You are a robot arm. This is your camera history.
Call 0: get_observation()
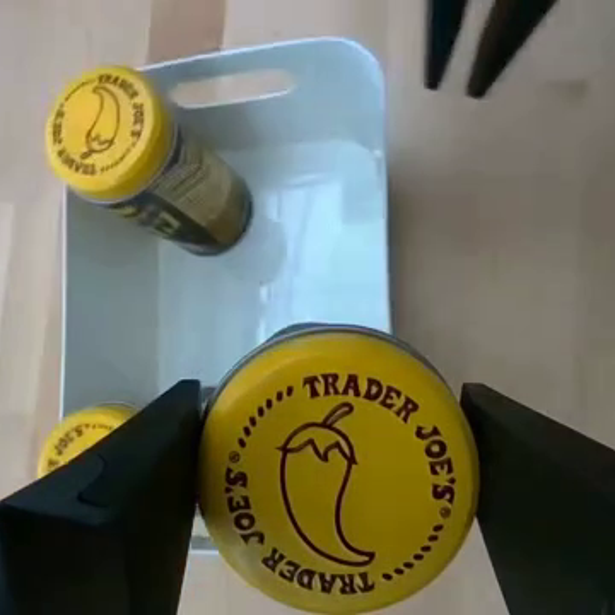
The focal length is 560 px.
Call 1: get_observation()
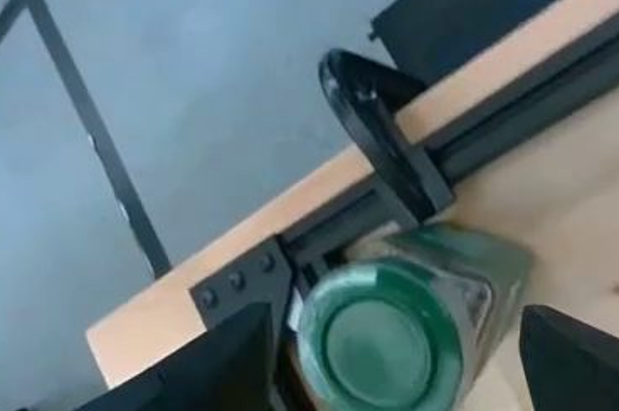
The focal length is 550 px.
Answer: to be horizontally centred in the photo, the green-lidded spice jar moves left.
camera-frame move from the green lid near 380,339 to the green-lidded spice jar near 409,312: 0.3 inches to the right, 0.3 inches up and 0.1 inches back
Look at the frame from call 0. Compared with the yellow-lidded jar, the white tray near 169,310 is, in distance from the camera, farther.
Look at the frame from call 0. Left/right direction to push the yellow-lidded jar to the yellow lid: right.
